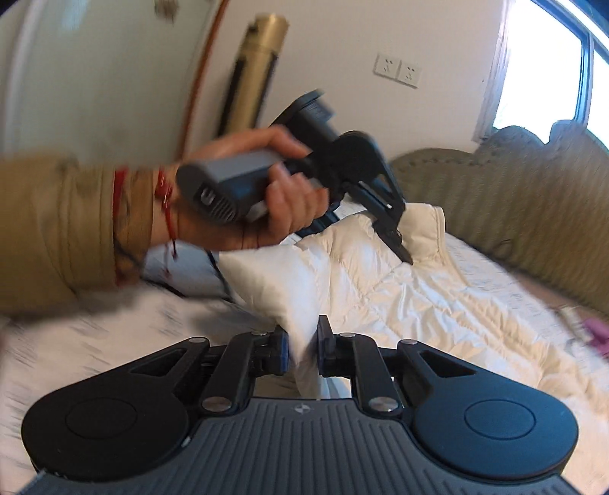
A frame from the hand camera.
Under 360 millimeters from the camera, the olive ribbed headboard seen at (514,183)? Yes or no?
No.

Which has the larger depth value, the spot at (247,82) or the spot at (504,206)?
The spot at (504,206).

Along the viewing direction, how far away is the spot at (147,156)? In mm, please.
903 millimeters.

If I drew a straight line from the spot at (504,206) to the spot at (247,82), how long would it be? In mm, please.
1047 millimeters.

